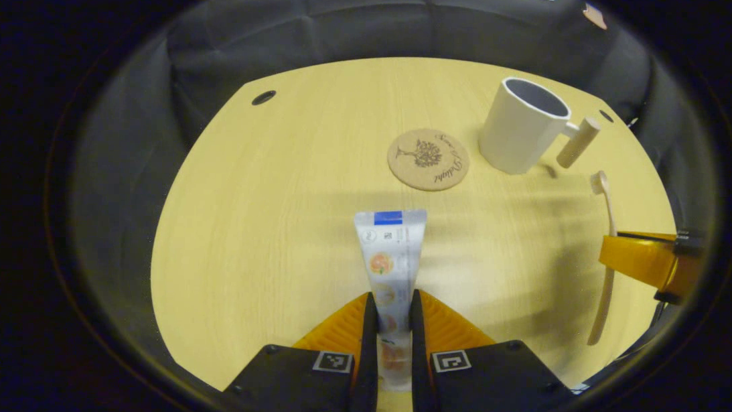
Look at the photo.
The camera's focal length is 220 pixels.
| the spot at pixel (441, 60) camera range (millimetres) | 398 |
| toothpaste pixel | (390, 260) |
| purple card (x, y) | no purple card in view |
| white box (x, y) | no white box in view |
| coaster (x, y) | (428, 159) |
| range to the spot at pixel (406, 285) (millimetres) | 105 |
